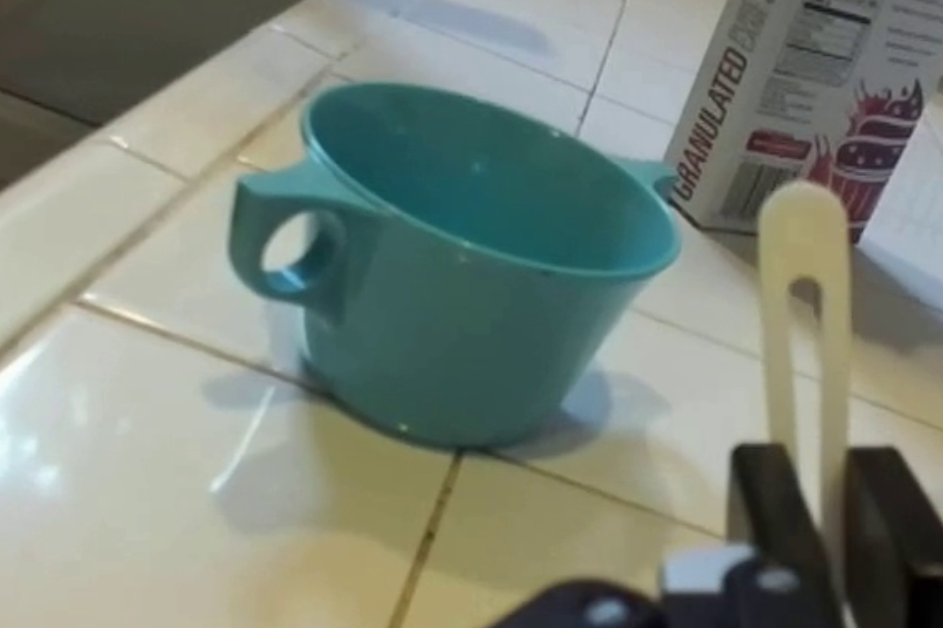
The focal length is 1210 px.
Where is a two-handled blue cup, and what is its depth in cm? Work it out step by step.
Location: (479, 270)
Edge pixels: (306, 146), (586, 364)
Apparent span = sqrt((586 - 306)**2 + (364 - 146)**2) = 355 px
True span ~ 8.2 cm
Depth = focal length * true span / apparent span = 1210 * 8.2 / 355 = 27.9 cm
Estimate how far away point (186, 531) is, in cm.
24.7
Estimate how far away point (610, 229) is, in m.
0.336
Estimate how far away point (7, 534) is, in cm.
22.9
